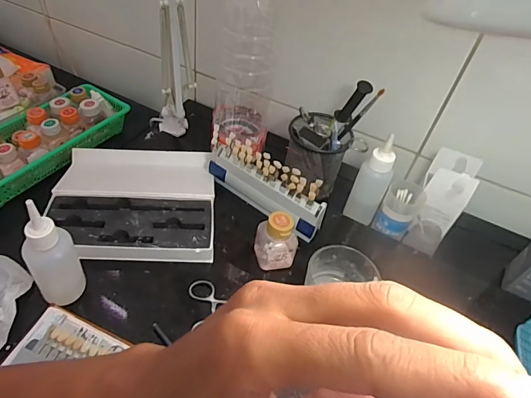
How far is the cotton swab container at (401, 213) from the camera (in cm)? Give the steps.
Endpoints: (414, 183), (385, 235)
Real size ~ 7.9 cm
Size in pixels = sqrt((414 - 385)**2 + (235 - 183)**2) = 60 px
Focal length ~ 390 px
Distance from the camera = focal length * real size / size in pixels = 390 * 7.9 / 60 = 51.4 cm
